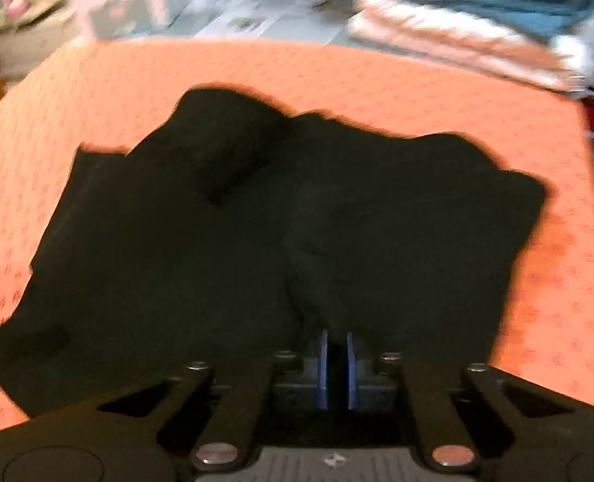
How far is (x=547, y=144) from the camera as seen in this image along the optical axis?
315mm

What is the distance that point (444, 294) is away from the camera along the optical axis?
22.7cm

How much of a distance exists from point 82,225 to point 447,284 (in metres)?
0.246

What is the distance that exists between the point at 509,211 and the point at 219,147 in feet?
0.703

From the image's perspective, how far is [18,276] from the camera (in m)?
0.287

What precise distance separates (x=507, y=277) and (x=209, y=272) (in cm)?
18.8

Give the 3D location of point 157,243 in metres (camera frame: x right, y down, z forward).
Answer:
(-0.094, 0.002, 0.257)

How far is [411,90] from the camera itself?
1.226 ft

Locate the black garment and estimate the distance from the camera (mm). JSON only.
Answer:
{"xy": [260, 220], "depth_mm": 276}

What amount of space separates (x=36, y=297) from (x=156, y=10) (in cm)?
47.4

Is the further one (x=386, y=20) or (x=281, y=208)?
(x=386, y=20)

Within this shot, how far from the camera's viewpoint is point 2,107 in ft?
1.574

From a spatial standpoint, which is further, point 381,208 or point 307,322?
point 381,208

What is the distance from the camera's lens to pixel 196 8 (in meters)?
0.579

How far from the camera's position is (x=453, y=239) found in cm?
24.7

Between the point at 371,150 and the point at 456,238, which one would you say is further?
the point at 371,150

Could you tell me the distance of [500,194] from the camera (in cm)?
26.2

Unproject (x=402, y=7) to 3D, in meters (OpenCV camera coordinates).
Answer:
(0.110, -0.256, 0.374)
